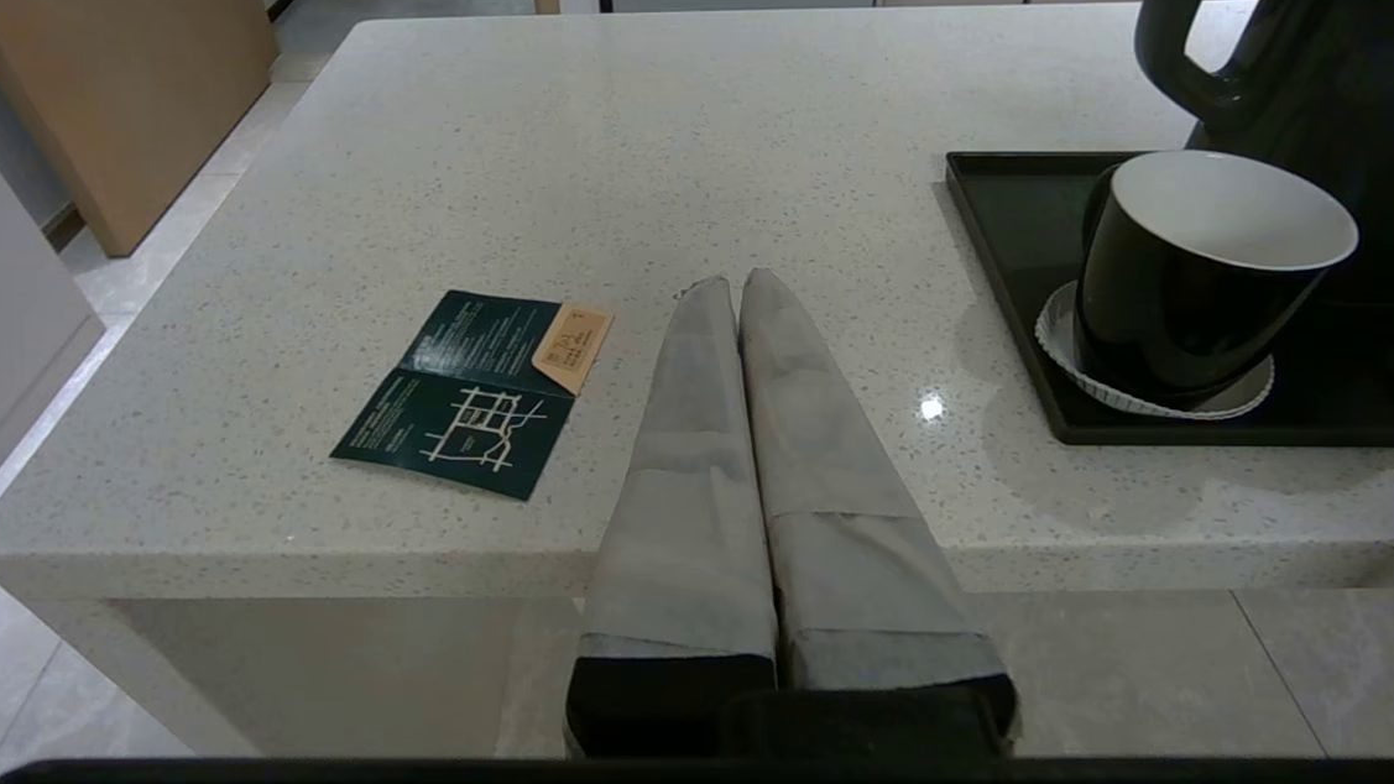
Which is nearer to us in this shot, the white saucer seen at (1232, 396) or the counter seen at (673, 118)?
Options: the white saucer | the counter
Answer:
the white saucer
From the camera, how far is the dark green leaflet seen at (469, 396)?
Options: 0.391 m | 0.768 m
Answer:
0.391 m
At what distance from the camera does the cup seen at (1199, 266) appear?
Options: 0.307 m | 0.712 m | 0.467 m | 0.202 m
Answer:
0.307 m
